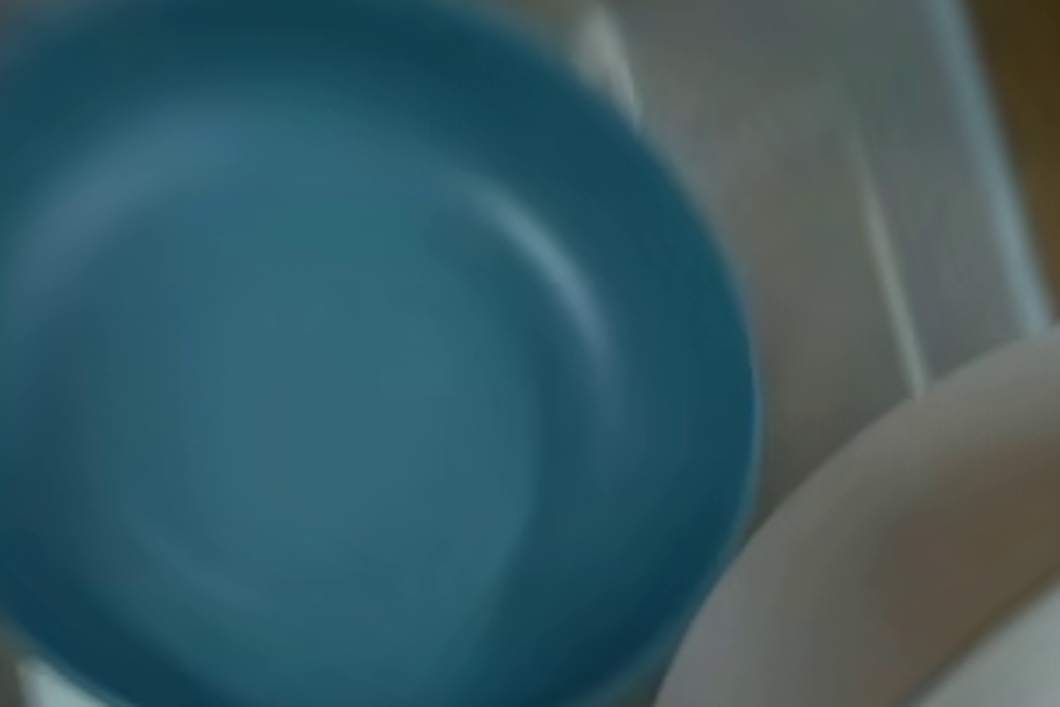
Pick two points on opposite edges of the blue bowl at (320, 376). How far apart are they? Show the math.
Real size ≈ 20.0 cm
Edge pixels: (94, 690), (527, 41)
Apparent size = √((527 - 94)² + (690 - 41)²) = 780 px
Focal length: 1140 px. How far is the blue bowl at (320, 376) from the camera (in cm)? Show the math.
Distance from the camera = focal length · real size / apparent size = 1140 · 20.0 / 780 = 29.2 cm
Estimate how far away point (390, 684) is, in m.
0.299
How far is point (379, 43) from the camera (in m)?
0.307
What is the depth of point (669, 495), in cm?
32.3
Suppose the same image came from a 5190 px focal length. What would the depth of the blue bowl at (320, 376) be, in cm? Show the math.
Distance from the camera = focal length · real size / apparent size = 5190 · 20.0 / 780 = 133.1 cm
